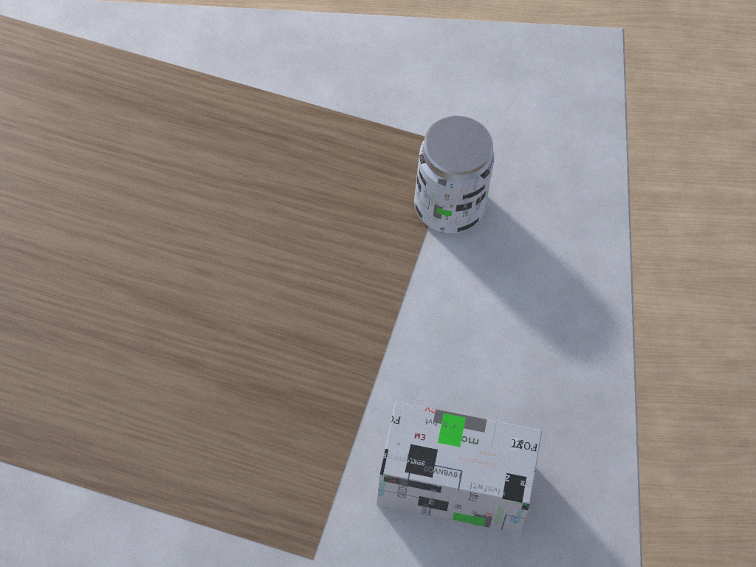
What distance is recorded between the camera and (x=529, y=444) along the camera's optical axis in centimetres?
139.4

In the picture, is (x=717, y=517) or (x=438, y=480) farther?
(x=717, y=517)

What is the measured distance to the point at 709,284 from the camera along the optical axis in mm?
2325

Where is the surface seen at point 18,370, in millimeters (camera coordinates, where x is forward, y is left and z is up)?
(1486, 311, -75)

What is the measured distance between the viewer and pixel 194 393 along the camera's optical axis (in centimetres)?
148.2

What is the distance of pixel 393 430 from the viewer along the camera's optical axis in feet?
4.577

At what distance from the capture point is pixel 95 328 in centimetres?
150.7

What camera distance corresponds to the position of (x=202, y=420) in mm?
1471

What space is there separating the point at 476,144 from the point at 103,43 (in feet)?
1.309

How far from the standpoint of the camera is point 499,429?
139.9cm

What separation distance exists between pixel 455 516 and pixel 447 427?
0.083 metres

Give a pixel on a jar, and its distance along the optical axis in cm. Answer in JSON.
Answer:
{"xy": [454, 174], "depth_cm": 147.1}

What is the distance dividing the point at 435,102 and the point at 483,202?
0.139m

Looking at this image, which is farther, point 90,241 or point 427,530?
point 90,241

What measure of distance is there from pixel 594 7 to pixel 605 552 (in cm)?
127.1

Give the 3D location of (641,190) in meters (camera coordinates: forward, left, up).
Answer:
(2.388, -0.365, 0.130)

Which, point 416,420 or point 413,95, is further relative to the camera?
point 413,95

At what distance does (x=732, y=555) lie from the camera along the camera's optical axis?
7.055 ft
